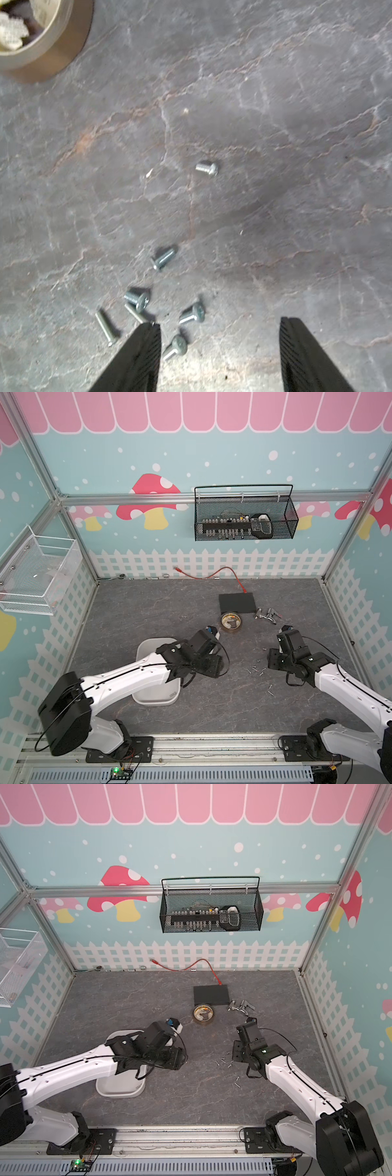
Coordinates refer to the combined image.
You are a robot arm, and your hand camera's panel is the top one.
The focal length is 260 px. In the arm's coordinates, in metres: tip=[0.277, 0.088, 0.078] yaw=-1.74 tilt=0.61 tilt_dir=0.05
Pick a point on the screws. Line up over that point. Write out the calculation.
Screws: at (162, 258)
Spot straight below the gripper: (237, 294)
Gap right in the picture ≈ -0.048 m
Gap up in the picture ≈ 0.020 m
Picture right, in the arm's axes = (cos(yaw), sin(yaw)) = (cos(-1.74), sin(-1.74)) = (-0.168, -0.986)
Picture up, in the arm's axes = (-sin(yaw), cos(yaw)) = (0.986, -0.168)
Move = gap right × picture right + gap up × picture up = -0.048 × (-0.168, -0.986) + 0.020 × (0.986, -0.168) = (0.028, 0.044) m
New position = tip + move = (0.277, 0.088) + (0.028, 0.044) = (0.305, 0.132) m
Length of the move = √(0.028² + 0.044²) = 0.052 m
Lined up before moving (within 0.02 m)? 0.052 ≥ 0.02, so no
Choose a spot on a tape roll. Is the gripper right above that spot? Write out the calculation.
Tape roll: at (48, 62)
Spot straight below the gripper: (237, 294)
Gap right in the picture ≈ -0.136 m
Gap up in the picture ≈ 0.148 m
Picture right, in the arm's axes = (cos(yaw), sin(yaw)) = (cos(-1.74), sin(-1.74)) = (-0.168, -0.986)
Picture up, in the arm's axes = (-sin(yaw), cos(yaw)) = (0.986, -0.168)
Move = gap right × picture right + gap up × picture up = -0.136 × (-0.168, -0.986) + 0.148 × (0.986, -0.168) = (0.169, 0.109) m
New position = tip + move = (0.277, 0.088) + (0.169, 0.109) = (0.446, 0.197) m
Length of the move = √(0.169² + 0.109²) = 0.201 m
Lined up (within 0.02 m)? 0.201 ≥ 0.02, so no
